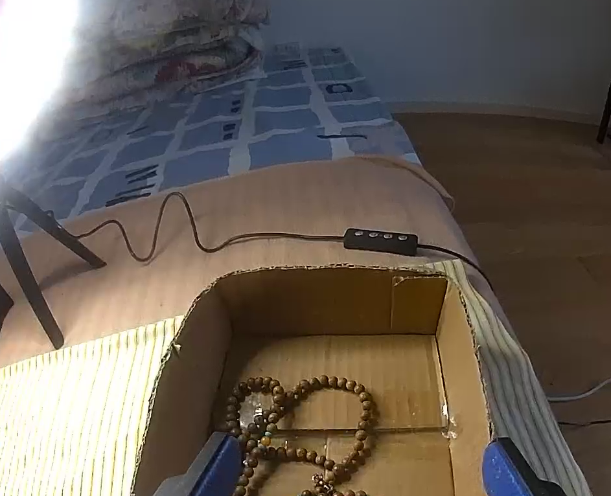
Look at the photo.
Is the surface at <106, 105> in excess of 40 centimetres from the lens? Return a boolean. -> True
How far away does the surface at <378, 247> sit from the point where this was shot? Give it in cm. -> 37.5
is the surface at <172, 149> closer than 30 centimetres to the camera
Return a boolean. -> False
